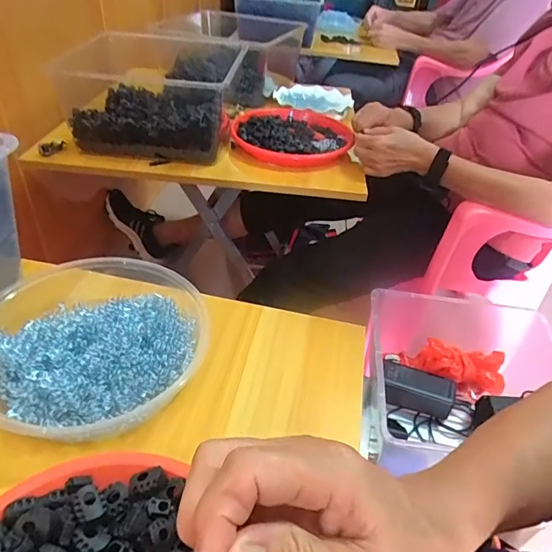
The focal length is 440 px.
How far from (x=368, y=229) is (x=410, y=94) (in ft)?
3.00

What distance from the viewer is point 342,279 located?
86.4 centimetres

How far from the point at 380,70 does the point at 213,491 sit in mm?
1587

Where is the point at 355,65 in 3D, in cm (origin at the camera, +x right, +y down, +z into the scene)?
(27.1, -71.4, 150.9)

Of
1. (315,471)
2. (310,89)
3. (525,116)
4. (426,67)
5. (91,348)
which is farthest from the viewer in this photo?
(426,67)

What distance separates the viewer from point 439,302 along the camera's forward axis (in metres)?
0.79

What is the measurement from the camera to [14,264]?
1.441 feet

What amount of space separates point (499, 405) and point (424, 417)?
116 millimetres

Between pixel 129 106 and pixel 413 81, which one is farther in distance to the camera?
pixel 413 81

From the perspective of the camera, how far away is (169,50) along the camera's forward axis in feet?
3.84

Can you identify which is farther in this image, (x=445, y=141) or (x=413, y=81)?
(x=413, y=81)

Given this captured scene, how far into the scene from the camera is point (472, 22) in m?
1.44

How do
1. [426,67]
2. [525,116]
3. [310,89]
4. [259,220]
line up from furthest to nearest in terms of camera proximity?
[426,67], [259,220], [310,89], [525,116]

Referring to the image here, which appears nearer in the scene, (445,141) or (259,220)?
(445,141)

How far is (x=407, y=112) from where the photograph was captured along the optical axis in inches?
33.66

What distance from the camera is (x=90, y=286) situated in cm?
43.8

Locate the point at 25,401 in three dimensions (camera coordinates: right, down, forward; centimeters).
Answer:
(-18.4, 9.2, 32.6)

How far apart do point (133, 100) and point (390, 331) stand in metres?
0.70

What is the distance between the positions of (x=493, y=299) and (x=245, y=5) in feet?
4.18

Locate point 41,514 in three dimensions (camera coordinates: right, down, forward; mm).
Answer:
(-132, 135, 250)

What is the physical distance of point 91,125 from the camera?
2.473ft

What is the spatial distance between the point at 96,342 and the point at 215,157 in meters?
0.49

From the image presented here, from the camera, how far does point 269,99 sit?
3.322 ft
